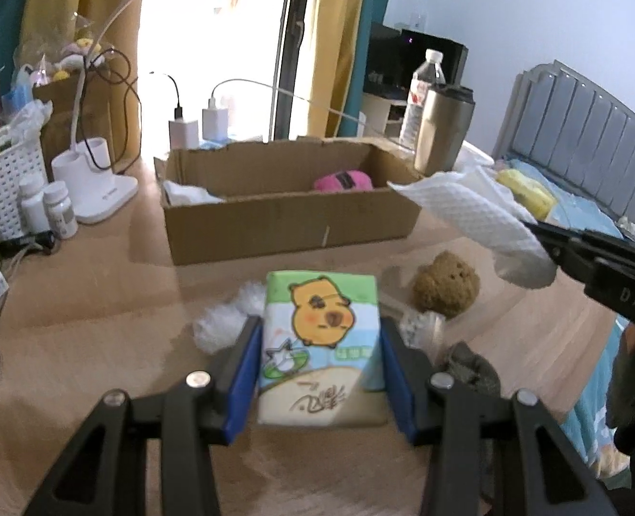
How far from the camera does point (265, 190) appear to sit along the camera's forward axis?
356mm

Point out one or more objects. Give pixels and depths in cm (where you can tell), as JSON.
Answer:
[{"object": "open cardboard box", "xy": [291, 224], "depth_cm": 25.5}, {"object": "white lattice basket", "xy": [8, 180]}, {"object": "grey dotted sock", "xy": [469, 366], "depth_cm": 18.4}, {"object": "tissue pack", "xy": [320, 350], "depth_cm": 10.1}, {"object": "white desk lamp", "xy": [99, 180], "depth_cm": 29.7}, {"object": "brown fuzzy toy", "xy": [447, 284], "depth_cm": 23.8}]

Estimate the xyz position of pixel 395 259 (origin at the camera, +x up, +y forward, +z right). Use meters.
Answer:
(-0.001, 0.301, 0.081)

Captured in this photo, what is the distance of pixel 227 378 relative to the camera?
0.080 meters

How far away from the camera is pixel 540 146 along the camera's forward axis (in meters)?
1.576

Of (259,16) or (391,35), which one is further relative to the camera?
(391,35)

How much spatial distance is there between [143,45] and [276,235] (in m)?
1.863

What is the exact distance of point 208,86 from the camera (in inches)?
58.58

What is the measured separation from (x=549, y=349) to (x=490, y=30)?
2.235 m

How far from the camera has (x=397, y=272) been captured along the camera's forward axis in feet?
0.936

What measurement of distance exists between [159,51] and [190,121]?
5.221ft

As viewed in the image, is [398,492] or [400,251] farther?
[400,251]

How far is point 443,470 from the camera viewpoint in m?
0.046

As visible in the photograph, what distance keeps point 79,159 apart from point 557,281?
636mm

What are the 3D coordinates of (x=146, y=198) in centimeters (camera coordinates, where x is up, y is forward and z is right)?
(7.5, 32.7, -21.9)

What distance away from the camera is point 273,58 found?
1117mm

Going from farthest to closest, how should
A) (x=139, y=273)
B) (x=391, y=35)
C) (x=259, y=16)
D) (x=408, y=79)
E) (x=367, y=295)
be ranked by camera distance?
(x=408, y=79) > (x=391, y=35) > (x=259, y=16) > (x=139, y=273) > (x=367, y=295)

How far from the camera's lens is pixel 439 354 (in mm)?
214
